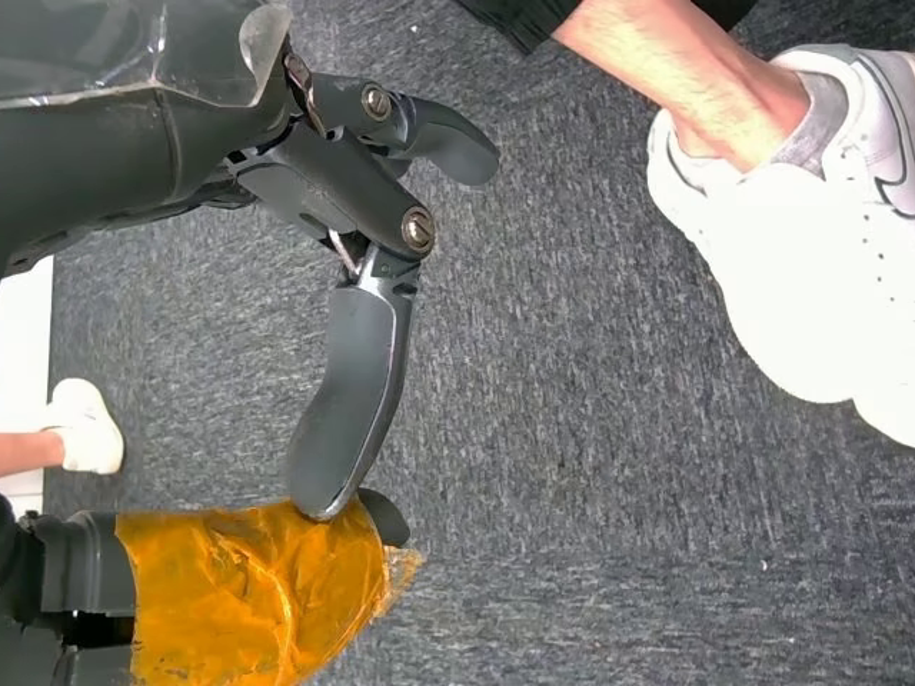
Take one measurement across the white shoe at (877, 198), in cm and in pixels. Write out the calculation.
Actual span ~ 26.1 cm
Endpoints: (856, 50), (914, 446)
Apparent span = sqrt((914 - 856)**2 + (446 - 50)**2) = 400 px
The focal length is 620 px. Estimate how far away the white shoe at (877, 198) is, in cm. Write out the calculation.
Depth = focal length * actual span / apparent span = 620 * 26.1 / 400 = 40.5 cm
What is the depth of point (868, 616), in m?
0.492
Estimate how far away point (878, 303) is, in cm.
38.5
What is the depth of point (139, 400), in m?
1.151
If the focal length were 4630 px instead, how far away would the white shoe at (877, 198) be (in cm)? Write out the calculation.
Depth = focal length * actual span / apparent span = 4630 * 26.1 / 400 = 302.1 cm
